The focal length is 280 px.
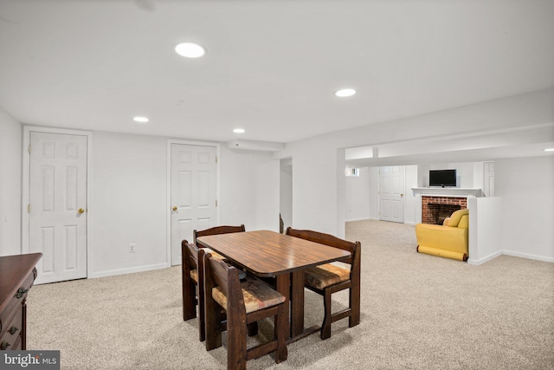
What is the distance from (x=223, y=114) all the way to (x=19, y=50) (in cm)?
166

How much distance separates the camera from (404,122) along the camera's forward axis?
9.87 feet

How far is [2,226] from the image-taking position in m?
2.71

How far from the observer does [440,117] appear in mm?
2701

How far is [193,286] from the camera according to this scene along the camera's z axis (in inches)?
105

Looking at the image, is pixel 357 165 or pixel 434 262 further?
pixel 357 165

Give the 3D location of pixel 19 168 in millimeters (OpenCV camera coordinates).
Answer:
(-3101, -198, 3320)

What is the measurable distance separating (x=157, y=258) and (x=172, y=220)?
0.62m

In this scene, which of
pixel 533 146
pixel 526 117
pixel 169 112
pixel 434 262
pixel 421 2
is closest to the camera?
pixel 421 2

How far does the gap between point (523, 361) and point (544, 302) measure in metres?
1.53

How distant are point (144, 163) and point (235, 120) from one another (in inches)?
73.1

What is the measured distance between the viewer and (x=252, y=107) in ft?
8.59

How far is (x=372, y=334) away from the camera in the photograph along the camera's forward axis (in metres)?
2.38

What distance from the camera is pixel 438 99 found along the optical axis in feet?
7.68

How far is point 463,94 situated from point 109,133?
423 centimetres

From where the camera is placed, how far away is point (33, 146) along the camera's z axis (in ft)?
11.4

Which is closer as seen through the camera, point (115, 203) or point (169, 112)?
point (169, 112)

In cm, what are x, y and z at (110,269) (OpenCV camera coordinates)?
(-238, 121, 394)

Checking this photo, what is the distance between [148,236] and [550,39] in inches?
182

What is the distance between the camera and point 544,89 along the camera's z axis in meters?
2.10

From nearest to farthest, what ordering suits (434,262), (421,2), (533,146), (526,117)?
(421,2), (526,117), (533,146), (434,262)

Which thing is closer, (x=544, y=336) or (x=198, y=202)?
(x=544, y=336)

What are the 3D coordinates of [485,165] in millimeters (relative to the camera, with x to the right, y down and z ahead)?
(5509, -504, 7297)
